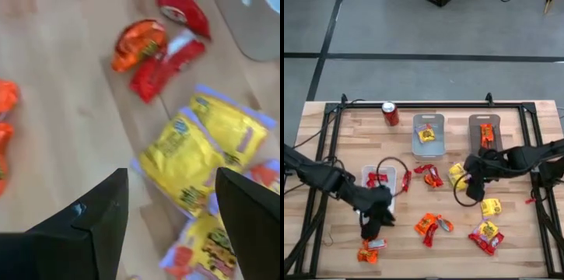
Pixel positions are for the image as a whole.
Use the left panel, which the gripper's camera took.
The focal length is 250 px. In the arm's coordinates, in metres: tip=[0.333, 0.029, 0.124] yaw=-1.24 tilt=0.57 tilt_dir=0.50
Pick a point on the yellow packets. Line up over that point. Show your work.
Yellow packets: at (207, 148)
Going straight down, the gripper lands at: (181, 186)
Error right in the picture ≈ 0.022 m
Error up in the picture ≈ 0.033 m
Picture right, in the arm's axes = (cos(yaw), sin(yaw)) = (cos(-1.24), sin(-1.24)) = (0.325, -0.946)
Picture up, in the arm's axes = (-sin(yaw), cos(yaw)) = (0.946, 0.325)
Move = error right × picture right + error up × picture up = 0.022 × (0.325, -0.946) + 0.033 × (0.946, 0.325) = (0.038, -0.010) m
Target = tip + move = (0.333, 0.029) + (0.038, -0.010) = (0.371, 0.019) m
Length of the move = √(0.038² + (-0.010)²) = 0.039 m
Lined up already (within 0.02 m)? 0.039 ≥ 0.02, so no
